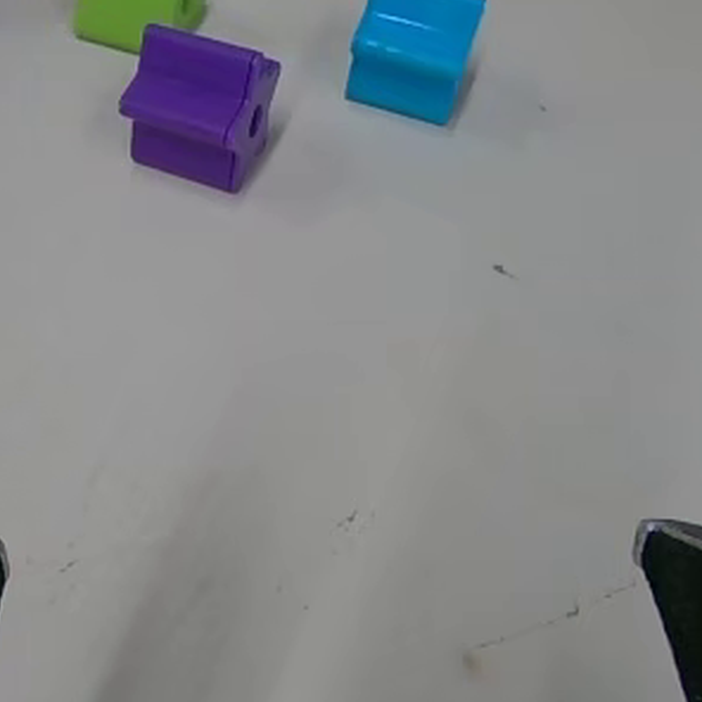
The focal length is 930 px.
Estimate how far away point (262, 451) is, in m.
0.20
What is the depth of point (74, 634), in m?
0.17
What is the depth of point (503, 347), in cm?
22.4
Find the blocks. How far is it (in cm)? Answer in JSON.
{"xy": [200, 98], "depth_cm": 22.2}
